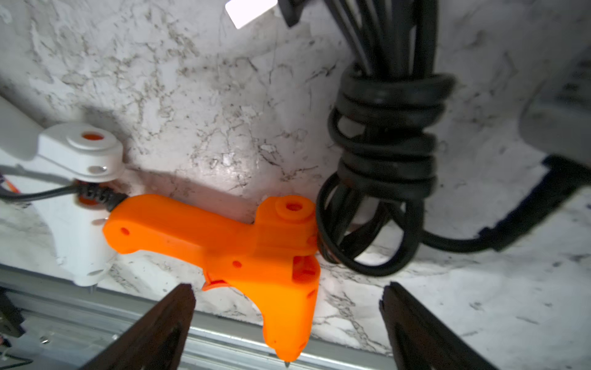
| planar fingertip move to the orange hot melt glue gun located at [259, 258] (cm) | 1.4 to the left and 1.3 up |
| remaining stroke from fingertips to the orange hot melt glue gun located at [259, 258] (cm) | 0.9 |
